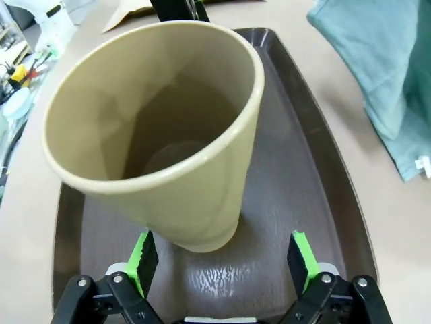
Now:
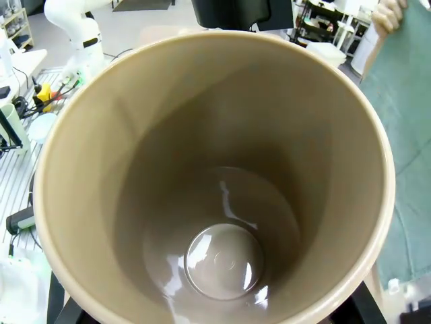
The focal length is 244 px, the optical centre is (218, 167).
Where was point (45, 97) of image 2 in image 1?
[19, 77]
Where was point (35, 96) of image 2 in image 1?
[9, 78]
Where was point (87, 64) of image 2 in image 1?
[56, 33]
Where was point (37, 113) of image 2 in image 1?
[13, 93]
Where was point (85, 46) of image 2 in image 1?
[49, 15]
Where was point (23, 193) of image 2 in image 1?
[0, 171]
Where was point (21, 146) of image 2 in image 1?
out of view
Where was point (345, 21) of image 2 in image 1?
out of view
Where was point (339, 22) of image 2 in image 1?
out of view
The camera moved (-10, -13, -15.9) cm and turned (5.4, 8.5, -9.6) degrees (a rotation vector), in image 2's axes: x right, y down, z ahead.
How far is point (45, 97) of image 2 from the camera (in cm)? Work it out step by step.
In image 1: (19, 77)
Lens distortion: too large to triangulate
Depth: about 69.1 cm
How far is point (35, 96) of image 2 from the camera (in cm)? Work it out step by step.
In image 1: (9, 78)
Lens distortion: too large to triangulate
Depth: about 65.8 cm
